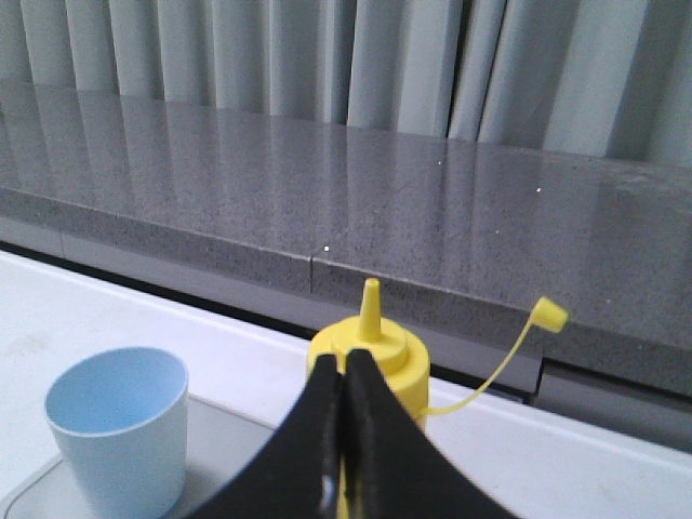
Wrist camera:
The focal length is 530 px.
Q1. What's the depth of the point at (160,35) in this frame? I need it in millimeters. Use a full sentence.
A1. The camera sees the point at (160,35) at a depth of 1249 mm.

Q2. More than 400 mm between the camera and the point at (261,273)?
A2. yes

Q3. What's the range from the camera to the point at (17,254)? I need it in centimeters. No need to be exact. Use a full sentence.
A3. The point at (17,254) appears at a camera distance of 75 cm.

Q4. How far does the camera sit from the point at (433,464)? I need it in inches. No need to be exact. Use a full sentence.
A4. The distance from the camera to the point at (433,464) is 3 in.

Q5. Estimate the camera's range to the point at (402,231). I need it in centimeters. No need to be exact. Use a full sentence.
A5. In camera coordinates, the point at (402,231) has a depth of 59 cm.

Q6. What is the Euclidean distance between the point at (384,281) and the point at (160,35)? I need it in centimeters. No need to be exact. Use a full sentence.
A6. The real-world distance between the point at (384,281) and the point at (160,35) is approximately 103 cm.

